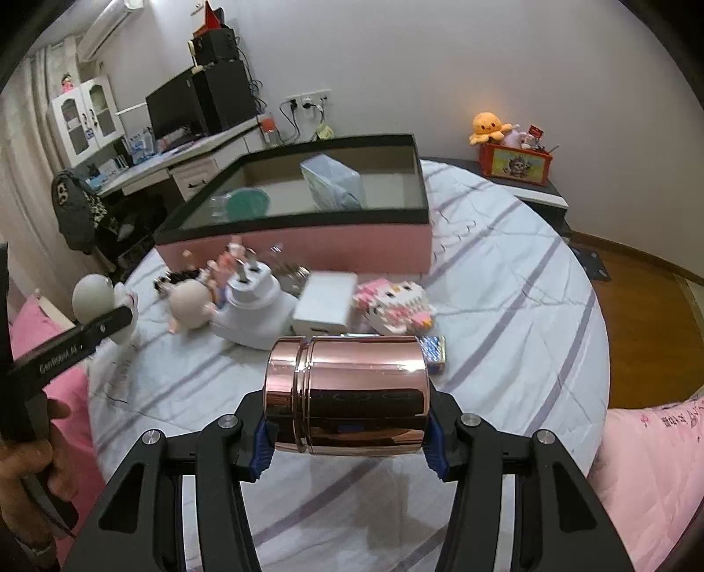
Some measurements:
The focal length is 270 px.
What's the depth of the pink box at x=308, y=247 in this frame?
21.5 centimeters
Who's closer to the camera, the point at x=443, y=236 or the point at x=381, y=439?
The point at x=381, y=439
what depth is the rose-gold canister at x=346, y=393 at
8.2 centimeters
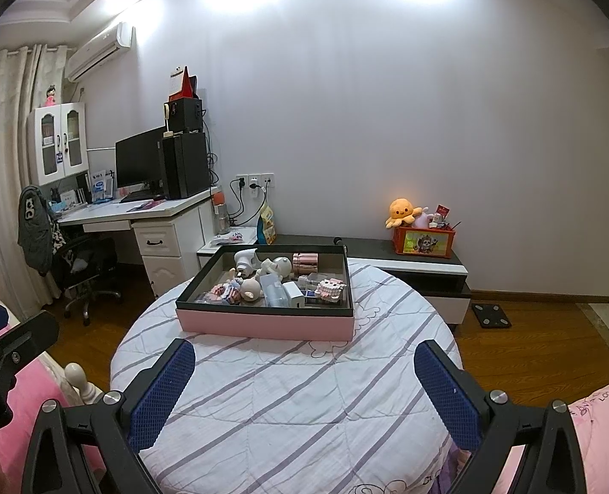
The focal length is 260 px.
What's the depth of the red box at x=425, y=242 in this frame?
131.5 centimeters
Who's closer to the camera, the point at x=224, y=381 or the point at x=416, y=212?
The point at x=224, y=381
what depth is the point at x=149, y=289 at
180.8 centimeters
